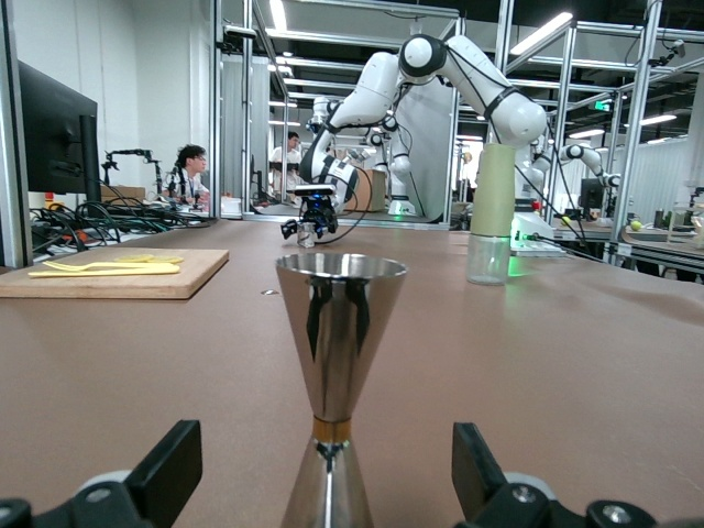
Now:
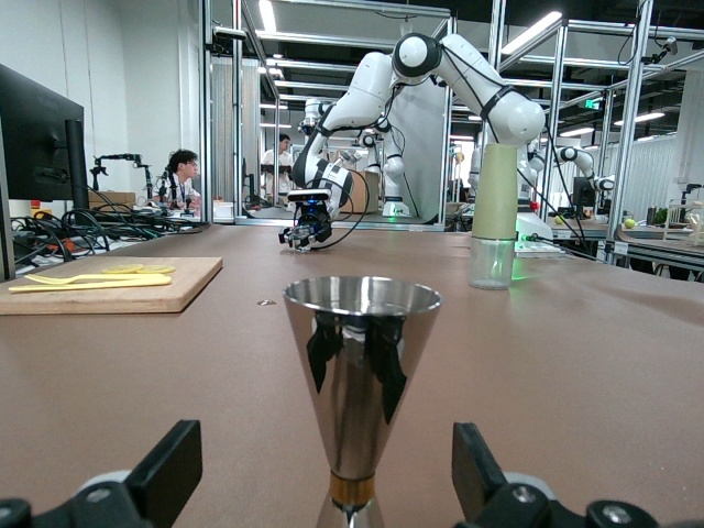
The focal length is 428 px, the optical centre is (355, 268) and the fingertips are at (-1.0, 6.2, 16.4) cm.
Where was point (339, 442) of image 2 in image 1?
[324, 389]
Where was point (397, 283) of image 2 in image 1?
[372, 259]
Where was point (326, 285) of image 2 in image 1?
[312, 259]
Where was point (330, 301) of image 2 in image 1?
[315, 269]
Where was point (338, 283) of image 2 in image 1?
[322, 258]
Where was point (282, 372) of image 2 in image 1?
[281, 353]
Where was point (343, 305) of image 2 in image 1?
[328, 275]
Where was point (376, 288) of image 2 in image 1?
[355, 262]
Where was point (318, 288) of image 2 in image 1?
[305, 261]
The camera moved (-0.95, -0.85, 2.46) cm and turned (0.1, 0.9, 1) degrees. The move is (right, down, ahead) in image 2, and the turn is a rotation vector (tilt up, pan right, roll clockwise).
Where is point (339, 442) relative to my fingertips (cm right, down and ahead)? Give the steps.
Same point in image 1: (324, 389)
Lens distortion: small
With the camera's turn undone = (324, 389) rotated by (-0.1, -0.9, -1) degrees = (319, 391)
Parallax in y = 391 - 442 = -51 px
Pixels from centre = 391 - 268 = 123 px
Depth = (focal length * move down - pixels from centre * move ahead) / parallax = (428 * (-0.85) - 123 * 2.46) / (-51) = (-363.8 - 302.58) / (-51) = -666.38 / (-51) = 13.1 cm
Right of the camera = (x - centre x) * depth / focal length = (339 - 355) * 13.1 / 428 = -0.5 cm
Down from the camera = (y - centre y) * depth / focal length = (442 - 268) * 13.1 / 428 = 5.3 cm
From the fingertips = (right, down, depth) - fingertips = (-0.5, 5.3, 13.1) - (-1.0, 6.2, 16.4) = (0.5, -0.9, -3.3) cm
If I closed now, would that point be between the fingertips? maybe
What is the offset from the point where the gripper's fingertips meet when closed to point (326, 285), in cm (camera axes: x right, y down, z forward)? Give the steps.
Same point in image 1: (312, 259)
Lens distortion: small
With the camera's turn undone = (312, 259) rotated by (-0.1, -0.9, -1) degrees = (305, 261)
Parallax in y = 261 - 285 = -24 px
Pixels from centre = 261 - 268 = -7 px
Depth = (focal length * move down - pixels from centre * move ahead) / parallax = (428 * (-0.85) - (-7) * 2.46) / (-24) = (-363.8 - (-17.22)) / (-24) = -346.58 / (-24) = 14.4 cm
Right of the camera = (x - centre x) * depth / focal length = (326 - 355) * 14.4 / 428 = -1.0 cm
Down from the camera = (y - centre y) * depth / focal length = (285 - 268) * 14.4 / 428 = 0.6 cm
From the fingertips = (right, down, depth) - fingertips = (-1.0, 0.6, 14.4) - (-1.0, 6.2, 16.4) = (0.0, -5.6, -2.0) cm
If I closed now, would that point be between the fingertips? no
